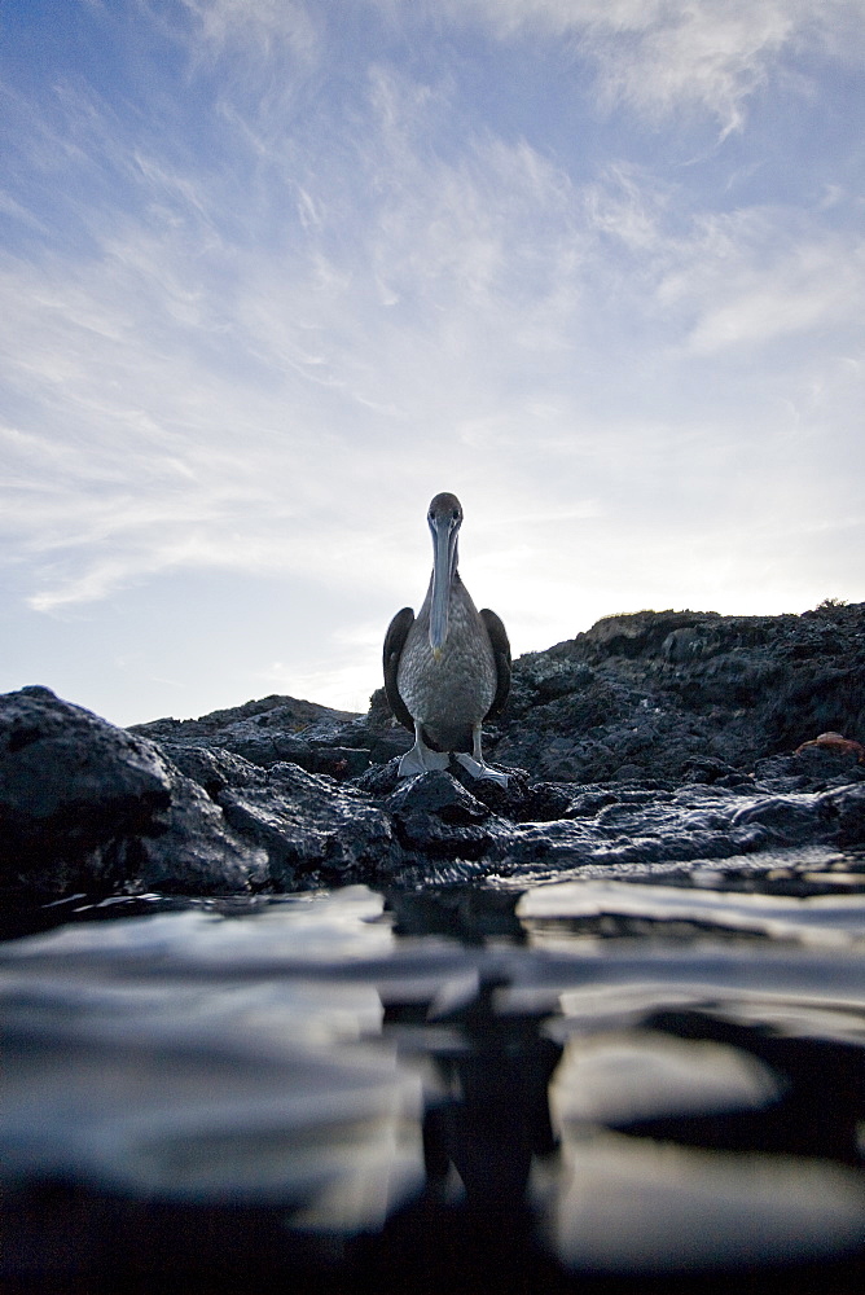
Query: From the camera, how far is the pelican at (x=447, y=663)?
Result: Approximately 2283 mm.
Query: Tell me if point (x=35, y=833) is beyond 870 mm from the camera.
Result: Yes.
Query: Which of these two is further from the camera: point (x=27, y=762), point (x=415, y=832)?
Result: Point (x=415, y=832).
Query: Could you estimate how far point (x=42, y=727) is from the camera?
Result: Approximately 1193 mm.
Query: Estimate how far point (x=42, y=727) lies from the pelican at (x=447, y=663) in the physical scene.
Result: Approximately 1237 mm.
